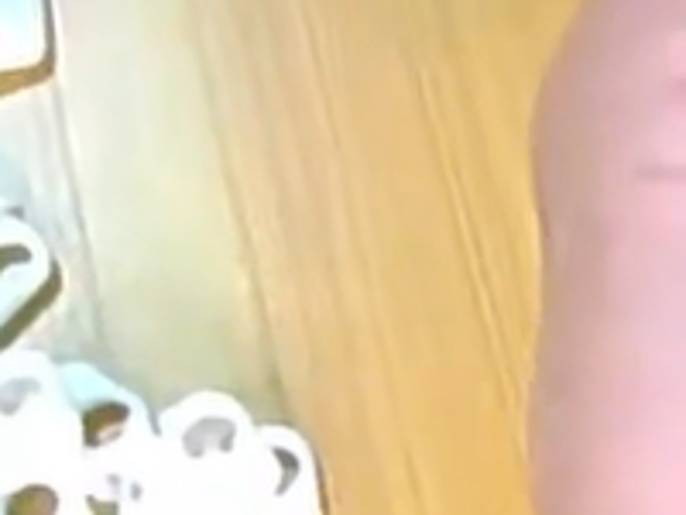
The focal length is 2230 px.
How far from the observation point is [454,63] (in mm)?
225

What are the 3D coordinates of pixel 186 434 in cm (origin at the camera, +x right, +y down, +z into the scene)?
(-1.4, 1.6, 20.5)

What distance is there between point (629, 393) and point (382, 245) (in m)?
0.104

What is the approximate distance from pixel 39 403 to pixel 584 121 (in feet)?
0.320

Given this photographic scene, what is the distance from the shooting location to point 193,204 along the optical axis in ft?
0.725

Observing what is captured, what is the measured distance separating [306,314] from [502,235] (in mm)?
20

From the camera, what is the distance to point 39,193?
0.728 feet

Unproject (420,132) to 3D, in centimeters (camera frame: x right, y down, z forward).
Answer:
(0.8, -1.2, 22.2)

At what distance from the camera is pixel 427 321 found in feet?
0.693

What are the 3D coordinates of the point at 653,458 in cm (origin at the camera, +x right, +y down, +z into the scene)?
(1.5, 1.0, 11.1)

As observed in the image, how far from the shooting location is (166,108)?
227mm

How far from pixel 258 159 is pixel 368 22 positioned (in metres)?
0.019

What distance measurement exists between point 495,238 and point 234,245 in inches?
1.00

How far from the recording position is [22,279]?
0.217 metres

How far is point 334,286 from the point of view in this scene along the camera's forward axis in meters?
0.214

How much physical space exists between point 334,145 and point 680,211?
0.356 ft

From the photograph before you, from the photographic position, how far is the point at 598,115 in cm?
12.2

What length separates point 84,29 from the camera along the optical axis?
231 mm
